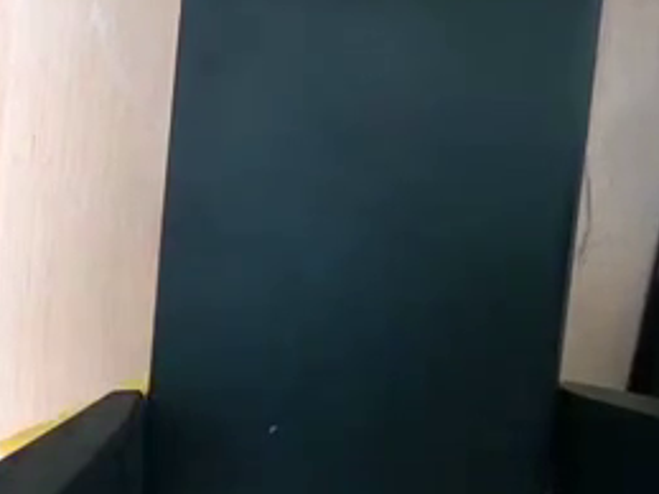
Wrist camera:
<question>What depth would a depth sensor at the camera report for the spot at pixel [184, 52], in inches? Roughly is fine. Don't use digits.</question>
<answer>Four inches</answer>
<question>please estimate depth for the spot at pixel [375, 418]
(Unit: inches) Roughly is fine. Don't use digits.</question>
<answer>Four inches</answer>
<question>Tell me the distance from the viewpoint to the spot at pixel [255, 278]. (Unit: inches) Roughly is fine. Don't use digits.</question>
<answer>Four inches</answer>
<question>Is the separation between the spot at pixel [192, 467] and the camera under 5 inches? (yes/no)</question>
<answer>Yes</answer>
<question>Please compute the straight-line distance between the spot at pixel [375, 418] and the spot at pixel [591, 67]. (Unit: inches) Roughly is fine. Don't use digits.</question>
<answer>Two inches</answer>
